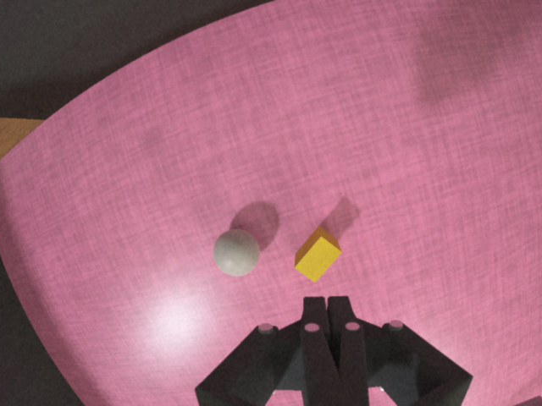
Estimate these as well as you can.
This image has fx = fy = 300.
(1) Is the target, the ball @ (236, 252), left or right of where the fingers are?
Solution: Left.
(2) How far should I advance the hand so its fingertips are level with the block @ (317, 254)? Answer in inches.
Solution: Approximately 4.3 inches.
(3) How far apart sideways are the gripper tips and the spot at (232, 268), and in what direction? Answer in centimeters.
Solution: Left by 6.4 centimeters.
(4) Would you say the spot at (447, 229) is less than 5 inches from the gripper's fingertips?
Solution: Nope.
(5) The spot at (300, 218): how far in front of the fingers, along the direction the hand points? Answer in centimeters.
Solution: Approximately 14.4 centimeters.
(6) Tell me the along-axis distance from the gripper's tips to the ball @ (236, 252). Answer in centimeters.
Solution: Approximately 10.6 centimeters.
